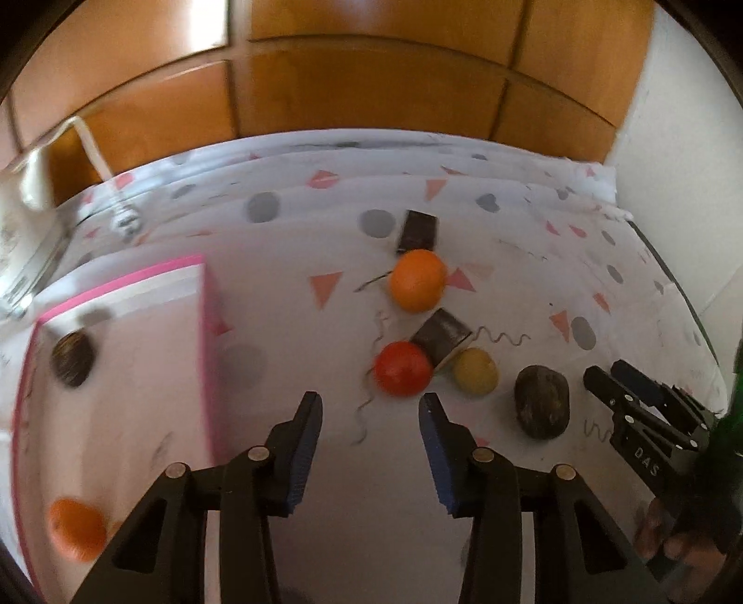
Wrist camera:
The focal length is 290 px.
How wide do my fingers need to spread to hold the red fruit located at (x=403, y=370)? Answer in centimetres. Leave out the unit. 2.9
